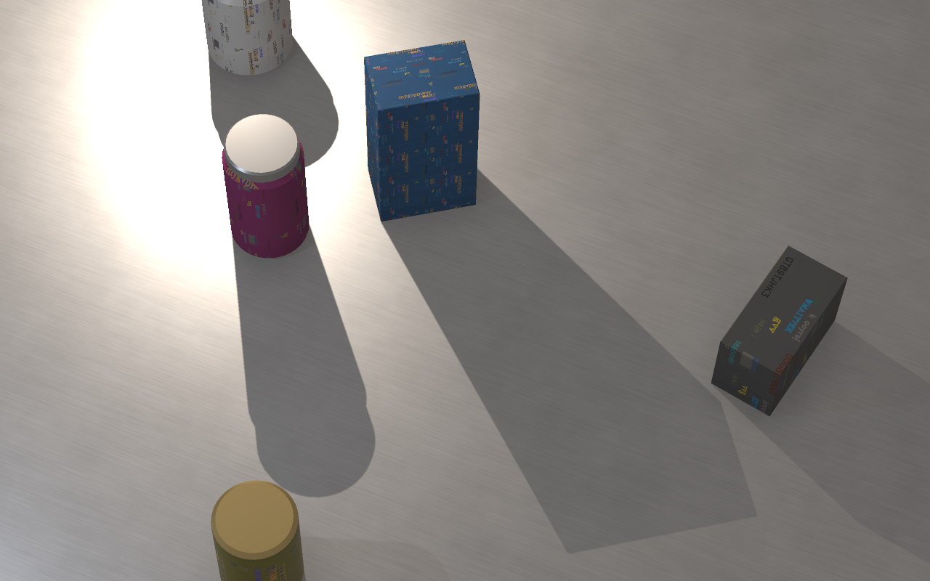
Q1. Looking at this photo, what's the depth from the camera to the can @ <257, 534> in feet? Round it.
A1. 6 feet

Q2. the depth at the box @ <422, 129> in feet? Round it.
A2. 7 feet

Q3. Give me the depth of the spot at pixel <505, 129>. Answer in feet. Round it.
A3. 7 feet

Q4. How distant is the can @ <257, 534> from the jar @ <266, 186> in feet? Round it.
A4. 1 foot

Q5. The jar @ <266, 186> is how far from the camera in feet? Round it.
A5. 7 feet

